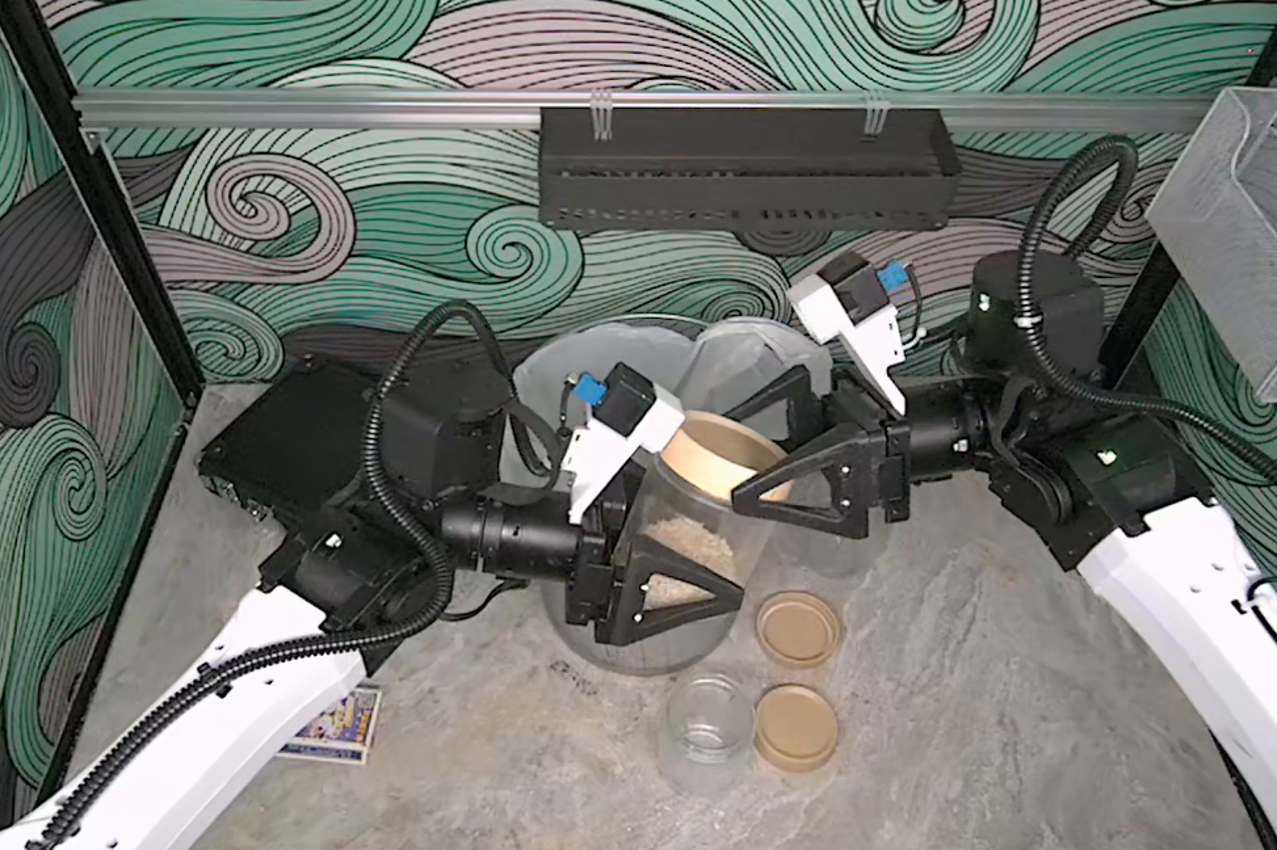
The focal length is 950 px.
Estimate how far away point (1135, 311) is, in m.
1.159
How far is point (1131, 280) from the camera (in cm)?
115.2
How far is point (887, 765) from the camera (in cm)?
91.6
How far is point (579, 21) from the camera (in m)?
0.913
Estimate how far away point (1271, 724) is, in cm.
44.0
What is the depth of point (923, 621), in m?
1.020
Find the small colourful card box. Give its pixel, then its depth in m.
(345, 735), 0.911 m
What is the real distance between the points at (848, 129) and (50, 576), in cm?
93.1
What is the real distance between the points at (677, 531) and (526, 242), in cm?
60.2
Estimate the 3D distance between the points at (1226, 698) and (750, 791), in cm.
50.2
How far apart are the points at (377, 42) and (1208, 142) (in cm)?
82.1
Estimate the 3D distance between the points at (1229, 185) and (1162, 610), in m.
0.588
